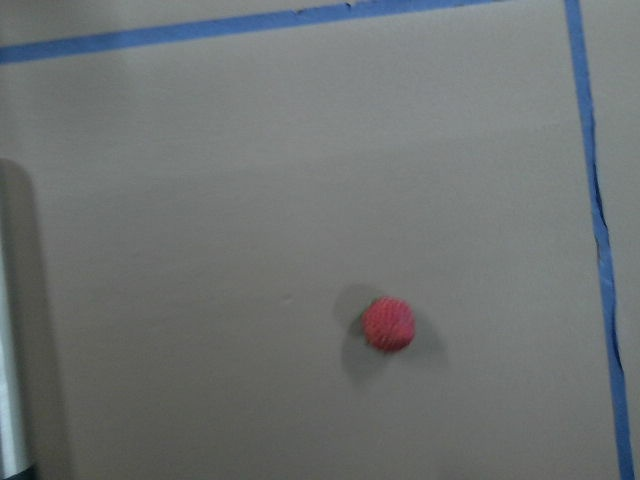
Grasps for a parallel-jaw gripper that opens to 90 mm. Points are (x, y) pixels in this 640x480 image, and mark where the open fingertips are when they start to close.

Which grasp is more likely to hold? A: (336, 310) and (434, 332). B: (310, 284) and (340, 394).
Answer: A

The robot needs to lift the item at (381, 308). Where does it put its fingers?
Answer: [[354, 353], [416, 289]]

